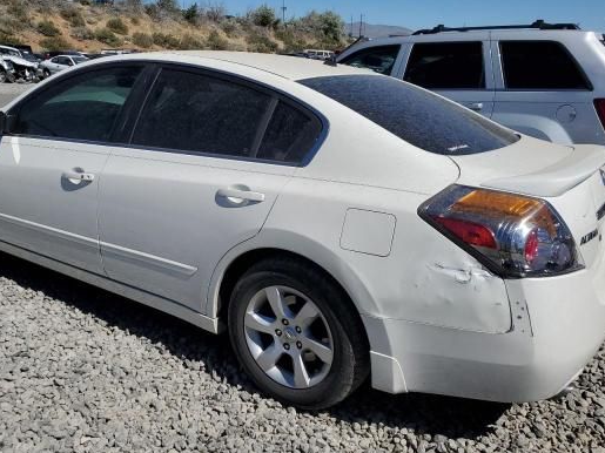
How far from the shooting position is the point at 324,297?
8.63 ft

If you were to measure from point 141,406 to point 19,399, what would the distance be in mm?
574

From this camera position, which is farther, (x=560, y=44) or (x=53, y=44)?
(x=53, y=44)

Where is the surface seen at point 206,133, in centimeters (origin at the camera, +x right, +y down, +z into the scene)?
(-49, -47, 314)

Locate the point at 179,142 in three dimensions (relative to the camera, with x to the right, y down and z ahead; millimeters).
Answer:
(-638, -434, 3205)

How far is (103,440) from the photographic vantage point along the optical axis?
2.63m

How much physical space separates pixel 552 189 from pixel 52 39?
5367 centimetres

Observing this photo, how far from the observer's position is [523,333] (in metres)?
2.31

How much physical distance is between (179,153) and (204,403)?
124cm

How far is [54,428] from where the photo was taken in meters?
2.68

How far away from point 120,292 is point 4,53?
105ft

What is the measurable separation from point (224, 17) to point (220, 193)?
70645 millimetres

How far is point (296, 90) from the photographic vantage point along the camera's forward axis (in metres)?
2.94

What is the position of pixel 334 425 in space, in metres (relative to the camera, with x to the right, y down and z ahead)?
(0.14, 0.89, 2.81)

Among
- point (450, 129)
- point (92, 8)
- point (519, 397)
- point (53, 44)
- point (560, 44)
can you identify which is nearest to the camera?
point (519, 397)

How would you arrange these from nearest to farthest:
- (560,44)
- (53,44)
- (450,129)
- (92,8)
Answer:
(450,129) < (560,44) < (53,44) < (92,8)

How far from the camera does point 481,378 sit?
2441 millimetres

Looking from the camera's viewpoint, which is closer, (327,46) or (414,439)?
(414,439)

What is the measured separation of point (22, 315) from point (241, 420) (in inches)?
68.0

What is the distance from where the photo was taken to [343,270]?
2544 millimetres

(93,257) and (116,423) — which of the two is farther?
(93,257)

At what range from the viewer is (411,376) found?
2.56 meters

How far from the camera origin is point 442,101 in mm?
3556
